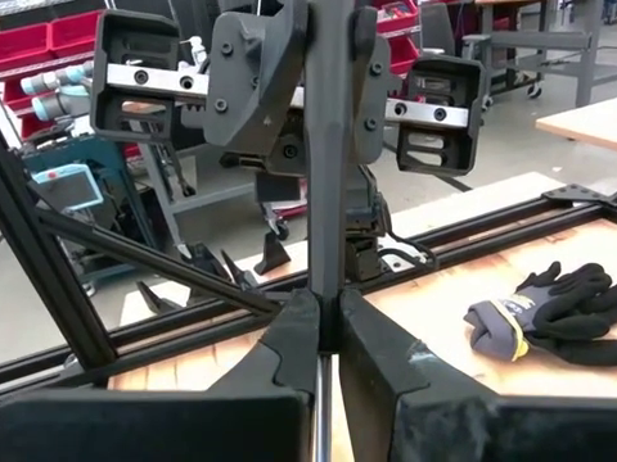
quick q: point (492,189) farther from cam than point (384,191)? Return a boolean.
false
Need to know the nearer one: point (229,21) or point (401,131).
point (229,21)
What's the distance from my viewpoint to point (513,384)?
Point (513,384) sits about 16.0 inches away.
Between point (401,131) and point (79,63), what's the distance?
Straight line: 144.4 inches.
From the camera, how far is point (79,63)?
Roughly 123.0 inches.
